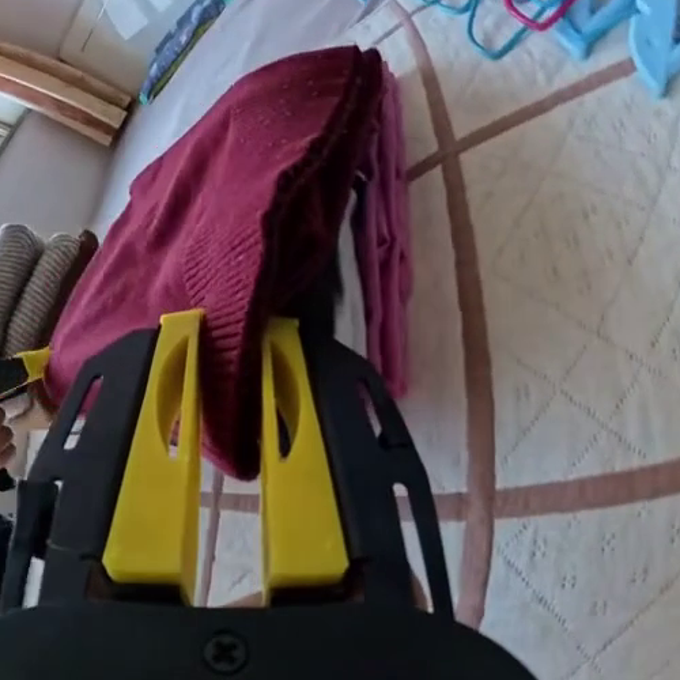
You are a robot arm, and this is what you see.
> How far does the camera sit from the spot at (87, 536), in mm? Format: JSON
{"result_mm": 52}
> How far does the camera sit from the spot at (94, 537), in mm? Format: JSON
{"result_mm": 52}
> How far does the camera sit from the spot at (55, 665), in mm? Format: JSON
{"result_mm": 29}
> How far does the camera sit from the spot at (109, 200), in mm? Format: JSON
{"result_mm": 1141}
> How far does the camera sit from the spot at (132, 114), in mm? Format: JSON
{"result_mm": 1463}
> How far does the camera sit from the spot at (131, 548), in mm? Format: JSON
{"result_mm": 53}
